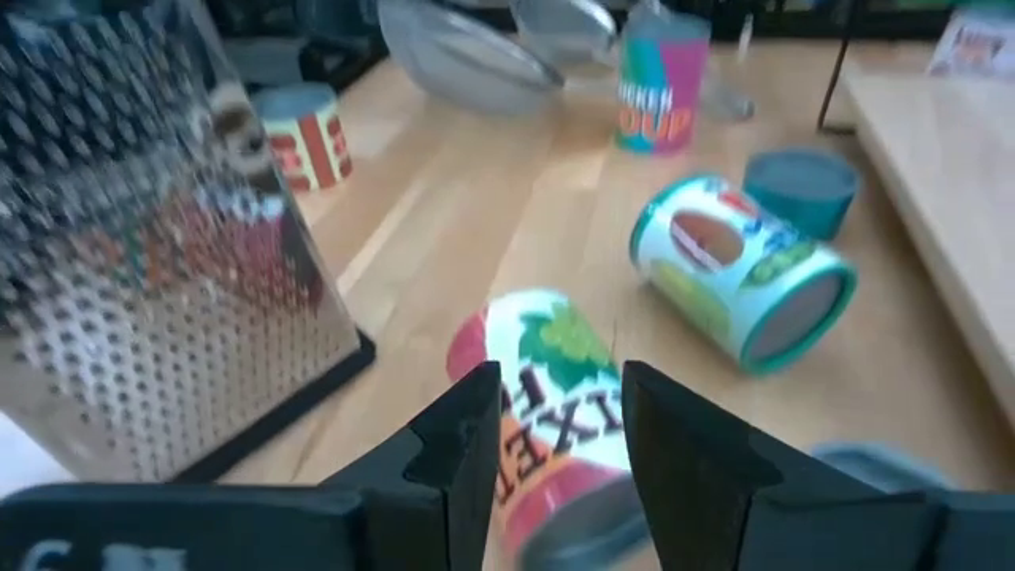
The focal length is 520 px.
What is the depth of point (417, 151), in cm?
43.6
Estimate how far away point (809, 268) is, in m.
0.206
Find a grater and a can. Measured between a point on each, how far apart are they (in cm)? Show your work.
Grater: pixel (181, 338), depth ≈ 18.6 cm
Can: pixel (758, 284), depth ≈ 21.2 cm
Gap across the image ≈ 22.4 cm
Depth gap = 21.2 - 18.6 = 2.6 cm
Distance = √(gap across the image² + depth gap²) = √(22.4² + 2.6²) = 22.6 cm
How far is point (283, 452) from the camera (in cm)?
22.6
